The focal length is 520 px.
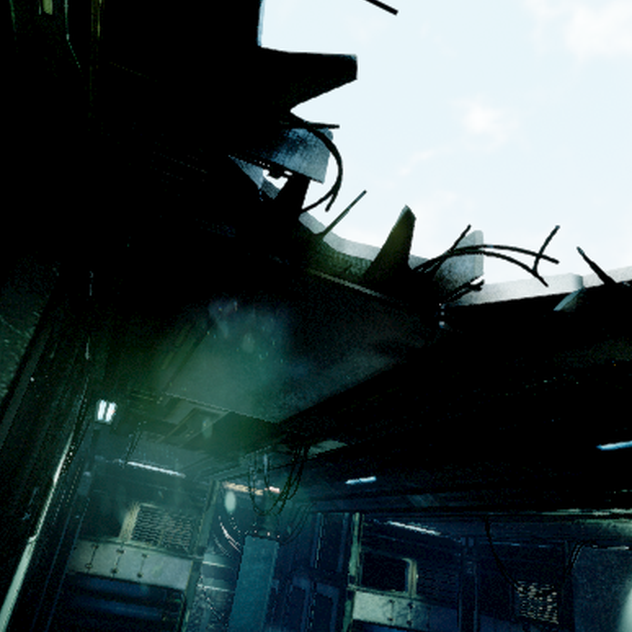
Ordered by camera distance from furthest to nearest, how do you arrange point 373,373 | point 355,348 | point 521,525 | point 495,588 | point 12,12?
1. point 495,588
2. point 521,525
3. point 373,373
4. point 355,348
5. point 12,12

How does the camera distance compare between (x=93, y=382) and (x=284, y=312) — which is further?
(x=93, y=382)

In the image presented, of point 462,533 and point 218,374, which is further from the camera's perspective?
point 462,533

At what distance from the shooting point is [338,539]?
14006mm

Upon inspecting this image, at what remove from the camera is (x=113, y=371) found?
17.2 feet

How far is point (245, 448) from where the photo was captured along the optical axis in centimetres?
787

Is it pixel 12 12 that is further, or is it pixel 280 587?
pixel 280 587

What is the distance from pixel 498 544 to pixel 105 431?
10210 mm

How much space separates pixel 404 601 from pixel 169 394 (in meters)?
10.5

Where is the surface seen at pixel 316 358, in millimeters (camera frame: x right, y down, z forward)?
(-6, 324, 4049)

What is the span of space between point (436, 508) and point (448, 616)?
5.09m

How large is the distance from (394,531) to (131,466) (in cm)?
693

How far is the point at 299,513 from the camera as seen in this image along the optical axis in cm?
1675

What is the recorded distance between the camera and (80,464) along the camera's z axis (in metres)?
11.1

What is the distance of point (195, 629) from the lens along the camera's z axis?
14.5 metres

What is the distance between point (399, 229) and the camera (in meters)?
2.88

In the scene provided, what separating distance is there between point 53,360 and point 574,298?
8.59 feet

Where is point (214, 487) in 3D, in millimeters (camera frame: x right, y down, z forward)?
(-2413, 4043, 12475)

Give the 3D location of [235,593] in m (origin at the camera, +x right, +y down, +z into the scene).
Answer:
(-2.10, 7.20, 13.87)

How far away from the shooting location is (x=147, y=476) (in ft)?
39.5

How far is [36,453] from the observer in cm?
339

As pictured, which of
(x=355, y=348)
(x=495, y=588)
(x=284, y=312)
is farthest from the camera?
(x=495, y=588)

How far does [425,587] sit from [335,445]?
30.6 feet
